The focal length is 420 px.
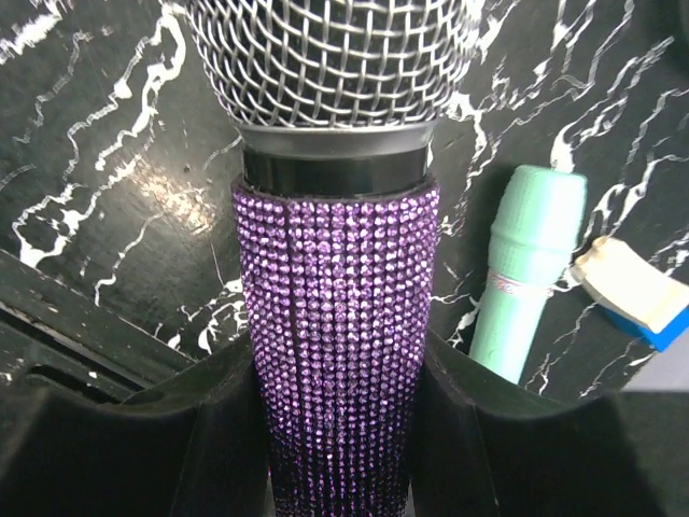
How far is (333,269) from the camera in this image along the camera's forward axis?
0.247ft

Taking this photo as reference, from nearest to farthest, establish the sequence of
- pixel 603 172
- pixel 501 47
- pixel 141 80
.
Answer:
pixel 141 80 → pixel 501 47 → pixel 603 172

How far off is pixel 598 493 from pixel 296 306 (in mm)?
54

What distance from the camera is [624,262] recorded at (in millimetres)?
263

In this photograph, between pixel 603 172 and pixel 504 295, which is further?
pixel 603 172

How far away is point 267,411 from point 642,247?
29.7 centimetres

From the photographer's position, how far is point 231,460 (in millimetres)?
78

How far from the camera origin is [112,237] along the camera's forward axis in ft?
0.722

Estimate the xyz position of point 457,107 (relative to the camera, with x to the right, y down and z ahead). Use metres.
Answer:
(0.062, -0.087, 0.234)

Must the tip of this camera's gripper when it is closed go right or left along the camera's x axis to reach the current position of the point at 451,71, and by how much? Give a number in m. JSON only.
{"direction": "right", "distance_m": 0.019}

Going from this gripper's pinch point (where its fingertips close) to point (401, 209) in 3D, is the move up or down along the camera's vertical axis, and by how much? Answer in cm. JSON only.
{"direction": "up", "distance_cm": 2.9}

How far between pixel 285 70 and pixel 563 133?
0.788 ft

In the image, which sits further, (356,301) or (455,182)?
(455,182)

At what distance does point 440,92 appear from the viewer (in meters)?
0.072

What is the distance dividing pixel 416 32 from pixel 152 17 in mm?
183

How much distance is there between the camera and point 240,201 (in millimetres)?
78

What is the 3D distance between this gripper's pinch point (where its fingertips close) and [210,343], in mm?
130

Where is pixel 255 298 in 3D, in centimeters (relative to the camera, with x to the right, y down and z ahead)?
(-1.8, 0.7, 8.5)

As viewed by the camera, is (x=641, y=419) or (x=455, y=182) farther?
(x=455, y=182)

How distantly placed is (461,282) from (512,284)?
38 mm

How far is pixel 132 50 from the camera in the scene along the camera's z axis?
196mm

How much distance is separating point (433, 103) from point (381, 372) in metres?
0.052

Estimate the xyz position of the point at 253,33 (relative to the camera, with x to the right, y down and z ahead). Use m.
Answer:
(-0.013, -0.034, 0.062)

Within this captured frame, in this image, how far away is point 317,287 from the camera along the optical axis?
0.077m

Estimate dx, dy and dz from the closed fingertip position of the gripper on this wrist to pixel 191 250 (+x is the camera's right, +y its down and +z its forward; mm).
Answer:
(-83, -27, 81)

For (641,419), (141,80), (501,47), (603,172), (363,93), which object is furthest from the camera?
(603,172)

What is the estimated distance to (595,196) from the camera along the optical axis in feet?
0.883
